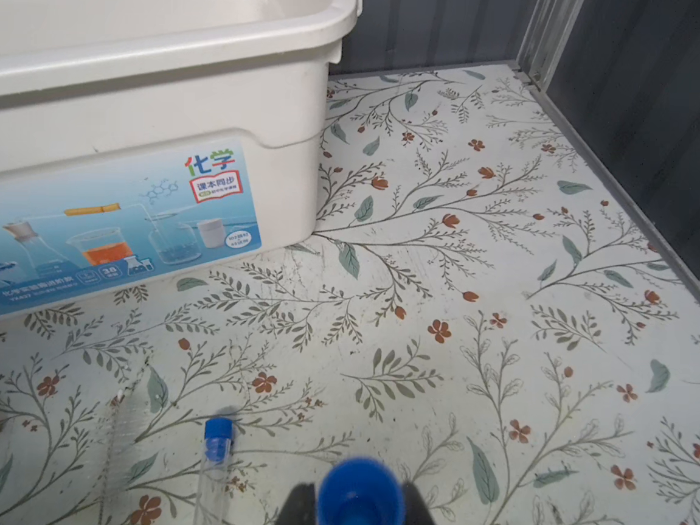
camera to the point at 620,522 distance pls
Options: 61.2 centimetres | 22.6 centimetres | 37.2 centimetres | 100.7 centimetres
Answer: 22.6 centimetres
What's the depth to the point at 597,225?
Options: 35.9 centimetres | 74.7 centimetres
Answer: 35.9 centimetres
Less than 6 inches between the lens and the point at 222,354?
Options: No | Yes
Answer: No
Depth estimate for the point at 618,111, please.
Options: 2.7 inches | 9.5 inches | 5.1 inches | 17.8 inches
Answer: 17.8 inches
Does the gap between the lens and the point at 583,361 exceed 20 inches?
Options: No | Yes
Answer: No
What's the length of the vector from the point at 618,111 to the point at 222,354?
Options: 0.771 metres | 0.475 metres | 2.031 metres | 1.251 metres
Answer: 0.475 metres
